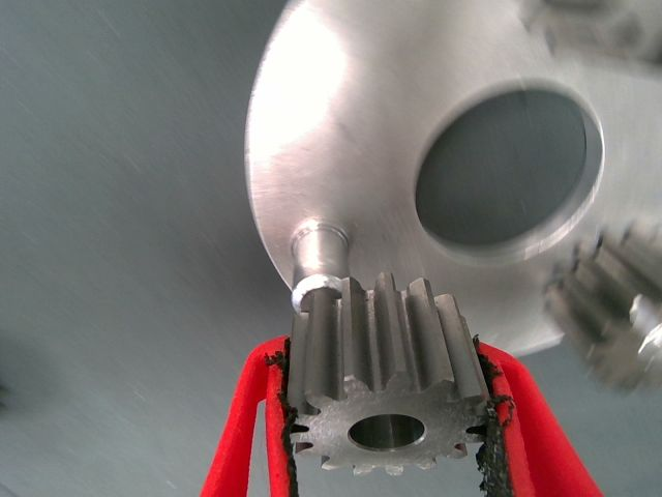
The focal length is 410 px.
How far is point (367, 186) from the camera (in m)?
0.11
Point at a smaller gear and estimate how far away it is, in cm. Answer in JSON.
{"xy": [605, 302], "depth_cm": 11.6}
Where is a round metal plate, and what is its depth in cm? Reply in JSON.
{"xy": [362, 82], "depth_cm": 9.5}
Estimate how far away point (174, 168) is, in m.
0.11
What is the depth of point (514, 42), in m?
0.09
